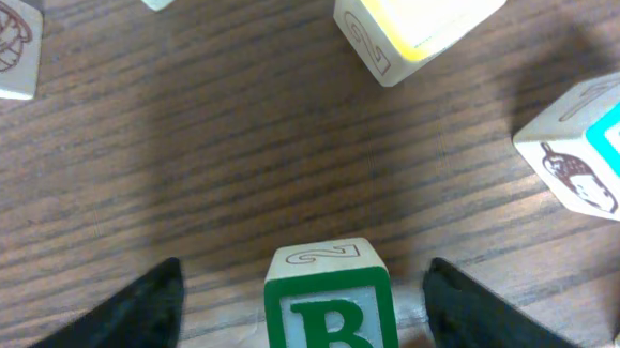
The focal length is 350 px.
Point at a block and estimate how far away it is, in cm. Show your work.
Position in the image: (328, 287)
Edge pixels: (265, 293), (391, 293)
Span in pixels = 391 - 265 = 126 px
Actual span: about 3.0 cm
Depth = focal length * actual span / span in pixels = 350 * 3.0 / 126 = 8.3 cm
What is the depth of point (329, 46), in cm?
11.3
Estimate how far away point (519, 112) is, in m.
0.111
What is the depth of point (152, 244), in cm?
11.3
